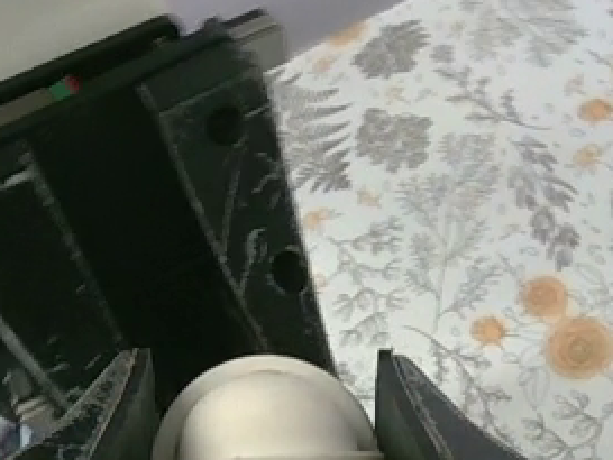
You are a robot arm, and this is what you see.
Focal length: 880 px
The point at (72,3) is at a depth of 17 centimetres.
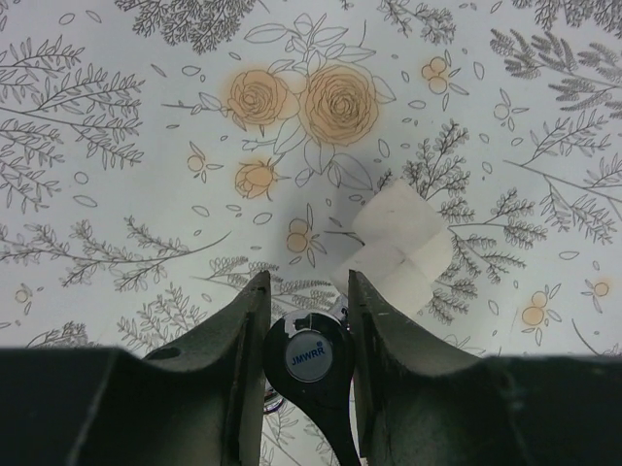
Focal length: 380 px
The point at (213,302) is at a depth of 20 centimetres.
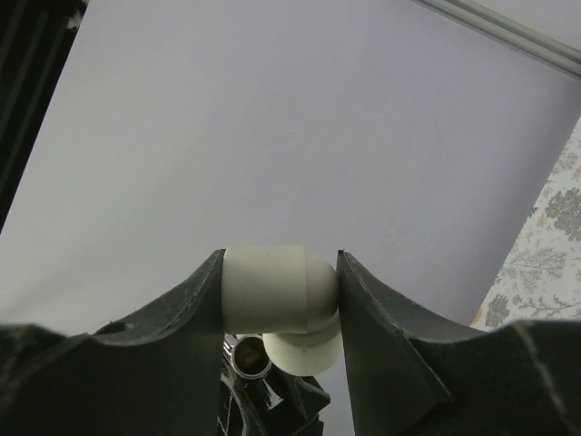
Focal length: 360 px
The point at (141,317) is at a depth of 8 centimetres.
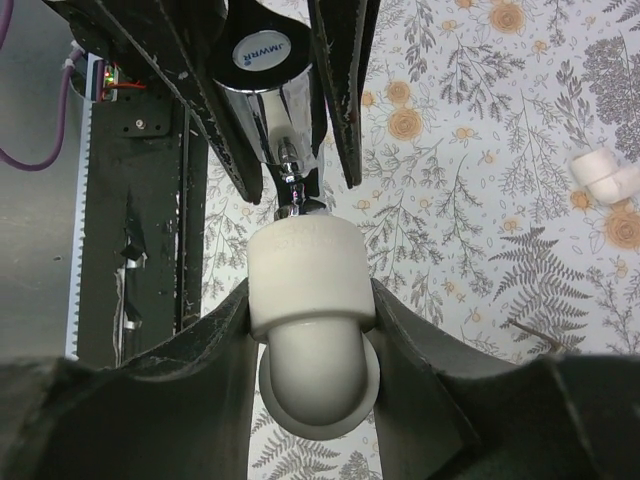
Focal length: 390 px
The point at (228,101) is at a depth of 11 centimetres.
